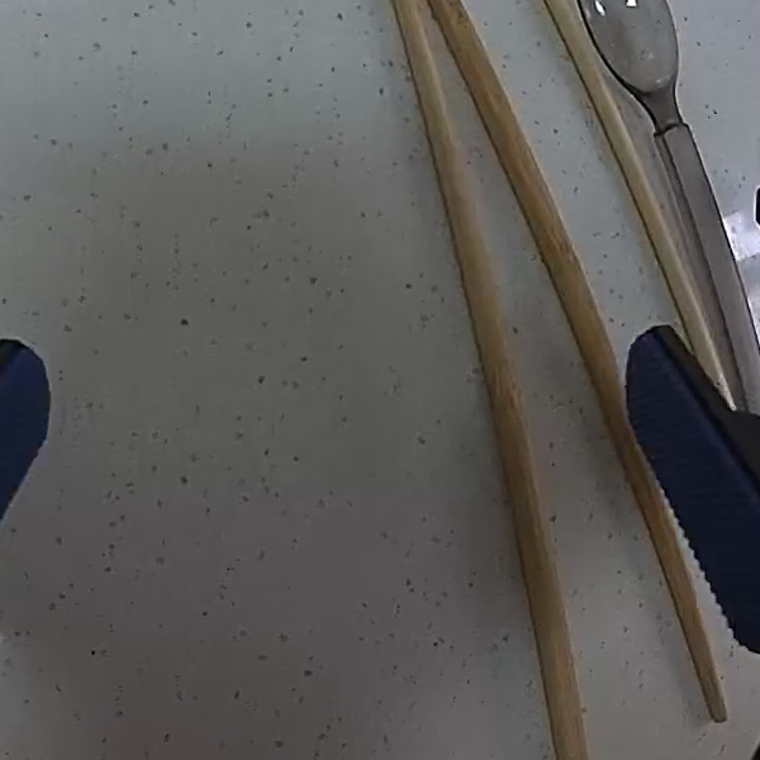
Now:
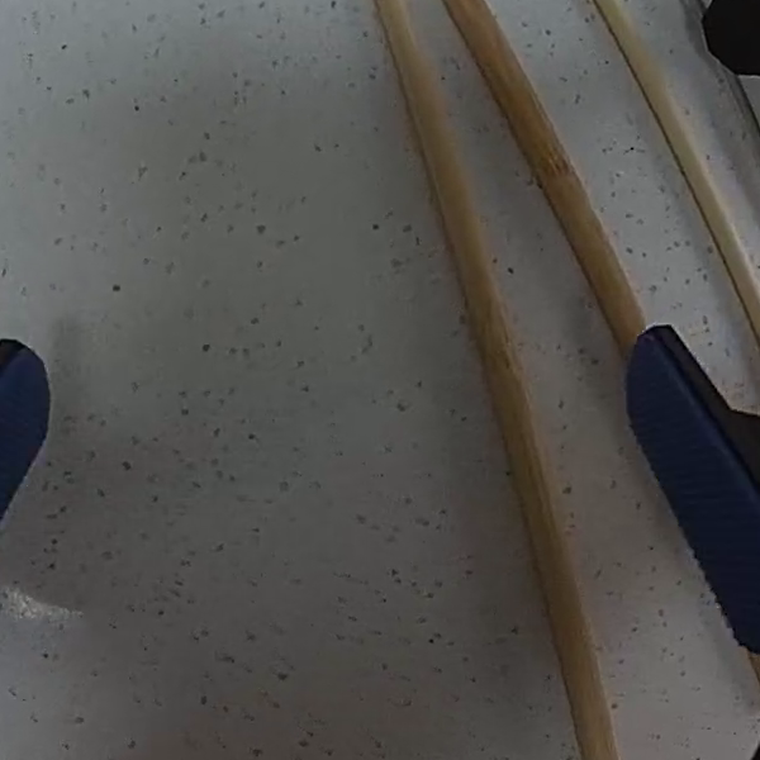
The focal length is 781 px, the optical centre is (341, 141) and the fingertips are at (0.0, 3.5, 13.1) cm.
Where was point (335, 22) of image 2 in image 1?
[382, 107]
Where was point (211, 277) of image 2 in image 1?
[268, 318]
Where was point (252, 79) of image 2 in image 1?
[310, 150]
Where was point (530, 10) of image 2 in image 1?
[541, 111]
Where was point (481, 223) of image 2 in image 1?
[496, 286]
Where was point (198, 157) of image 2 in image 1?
[262, 214]
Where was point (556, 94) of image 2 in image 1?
[560, 184]
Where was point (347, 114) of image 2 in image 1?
[390, 188]
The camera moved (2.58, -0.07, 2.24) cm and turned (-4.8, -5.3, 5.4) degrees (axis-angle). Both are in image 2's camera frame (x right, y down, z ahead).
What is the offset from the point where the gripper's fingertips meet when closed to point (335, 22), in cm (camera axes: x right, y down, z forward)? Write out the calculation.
In image 1: (382, 107)
Lens distortion: small
With the camera's turn undone = (382, 107) rotated by (4.8, 5.3, -5.4) degrees = (449, 33)
Disparity in x = 449 - 335 = 114 px
Pixels from centre = 449 - 341 = 108 px
Depth = (focal length · move right - pixels from centre · move ahead) / disparity = (781 · 2.58 - 108 · 2.24) / 114 = (2014.98 - 241.92) / 114 = 1773.06 / 114 = 15.6 cm
Right of the camera = (x - centre x) · depth / focal length = (335 - 341) · 15.6 / 781 = -0.1 cm
Down from the camera = (y - centre y) · depth / focal length = (22 - 141) · 15.6 / 781 = -2.4 cm
Offset = (right, down, depth) - fingertips = (-0.1, -2.4, 15.6) - (0.0, 3.5, 13.1) = (-0.1, -5.9, 2.5) cm
If I closed now, would that point be between the fingertips? no
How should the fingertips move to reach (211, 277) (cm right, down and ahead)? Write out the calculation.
In image 1: (268, 318)
Lens distortion: small
With the camera's turn undone = (268, 318) rotated by (4.8, 5.3, -5.4) degrees = (355, 252)
Disparity in x = 355 - 211 = 144 px
Pixels from centre = 355 - 341 = 14 px
Depth = (focal length · move right - pixels from centre · move ahead) / disparity = (781 · 2.58 - 14 · 2.24) / 144 = (2014.98 - 31.36) / 144 = 1983.62 / 144 = 13.8 cm
Right of the camera = (x - centre x) · depth / focal length = (211 - 341) · 13.8 / 781 = -2.3 cm
Down from the camera = (y - centre y) · depth / focal length = (277 - 141) · 13.8 / 781 = 2.4 cm
Offset = (right, down, depth) - fingertips = (-2.3, 2.4, 13.8) - (0.0, 3.5, 13.1) = (-2.3, -1.1, 0.7) cm
If I closed now, would that point be between the fingertips? maybe
